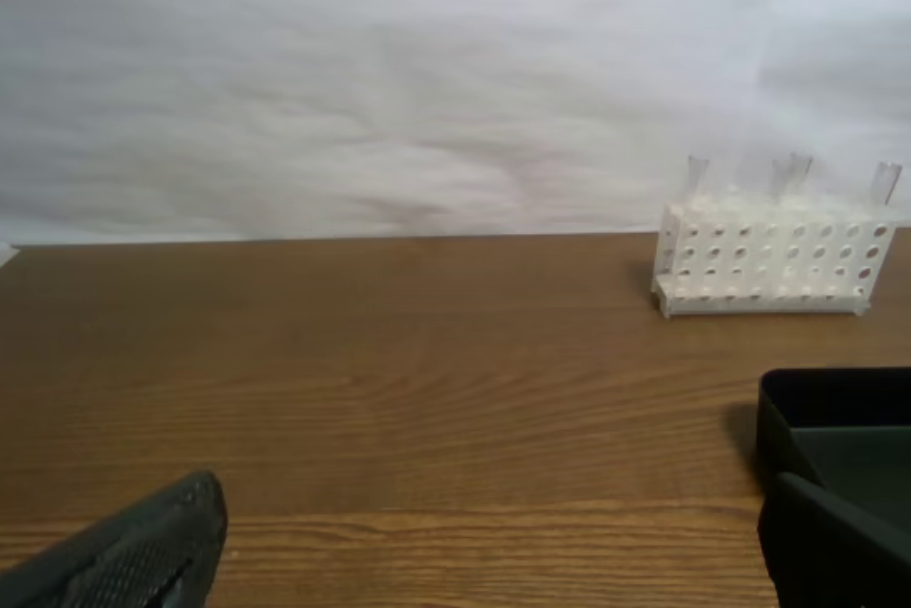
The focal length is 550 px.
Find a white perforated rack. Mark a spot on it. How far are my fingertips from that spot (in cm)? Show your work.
Where the fingertips would meet: pixel (490, 507), depth ~ 9.7 cm
White perforated rack: pixel (777, 252), depth ~ 45.1 cm
Forward = object depth - fingertip depth = 45.1 - 9.7 = 35.4 cm
Right of the fingertips ~ 23.7 cm
Down from the fingertips ~ -7.9 cm
Total distance = sqrt(forward**2 + right**2 + down**2) = sqrt(35.4**2 + 23.7**2 + (-7.9)**2) = 43.3 cm
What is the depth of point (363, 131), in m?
0.578
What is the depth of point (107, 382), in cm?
40.8
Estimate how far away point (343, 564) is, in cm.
27.5
